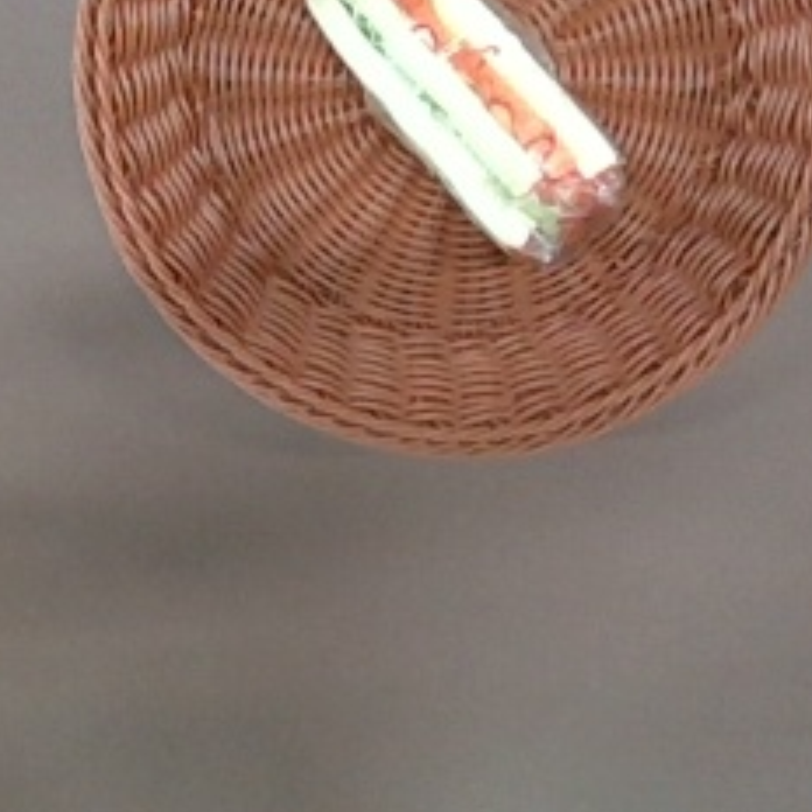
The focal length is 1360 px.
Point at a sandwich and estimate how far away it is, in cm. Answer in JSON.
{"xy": [463, 85], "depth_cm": 46.6}
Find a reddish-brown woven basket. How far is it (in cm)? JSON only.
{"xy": [187, 215], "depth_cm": 54.7}
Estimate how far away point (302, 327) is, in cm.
56.7
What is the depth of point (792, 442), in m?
0.600
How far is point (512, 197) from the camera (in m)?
0.446
